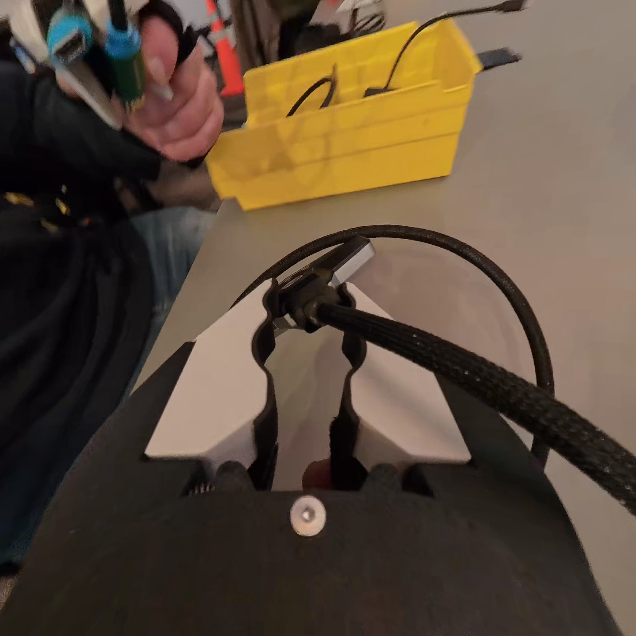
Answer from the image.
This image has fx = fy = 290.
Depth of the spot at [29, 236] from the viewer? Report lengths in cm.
About 29.7 cm from the camera.
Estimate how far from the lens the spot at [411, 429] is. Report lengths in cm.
Its depth is about 7.0 cm.
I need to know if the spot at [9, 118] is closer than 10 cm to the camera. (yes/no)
no
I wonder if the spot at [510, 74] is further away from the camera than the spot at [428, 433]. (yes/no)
yes
